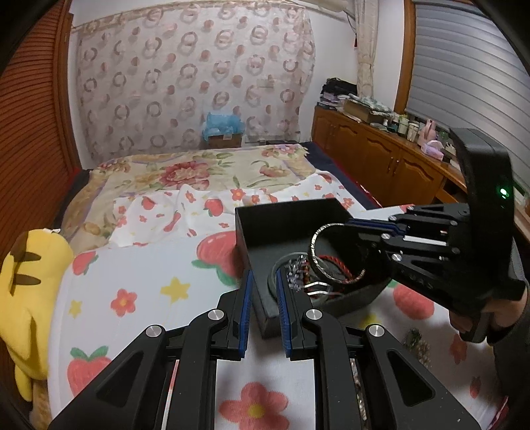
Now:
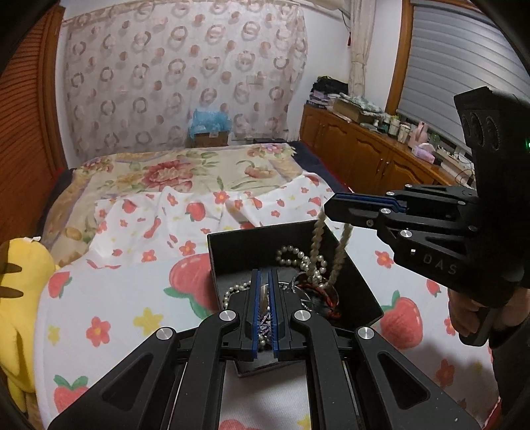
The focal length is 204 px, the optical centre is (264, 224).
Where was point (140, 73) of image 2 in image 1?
[152, 78]
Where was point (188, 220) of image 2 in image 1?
[207, 215]
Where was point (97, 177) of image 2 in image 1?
[114, 176]
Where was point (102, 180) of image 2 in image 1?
[119, 180]
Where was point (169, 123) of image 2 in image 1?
[183, 126]
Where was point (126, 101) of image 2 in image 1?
[139, 105]
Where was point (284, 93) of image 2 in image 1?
[295, 95]
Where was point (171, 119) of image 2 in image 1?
[185, 123]
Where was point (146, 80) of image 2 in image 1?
[159, 85]
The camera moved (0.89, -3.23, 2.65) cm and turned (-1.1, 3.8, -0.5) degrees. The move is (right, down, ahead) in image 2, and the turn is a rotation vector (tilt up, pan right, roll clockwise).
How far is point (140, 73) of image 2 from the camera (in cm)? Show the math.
In image 1: (152, 78)
Lens distortion: too large to triangulate
Depth: about 111.7 cm
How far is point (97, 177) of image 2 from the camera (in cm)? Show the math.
In image 1: (114, 176)
Lens distortion: too large to triangulate
Depth: about 76.3 cm
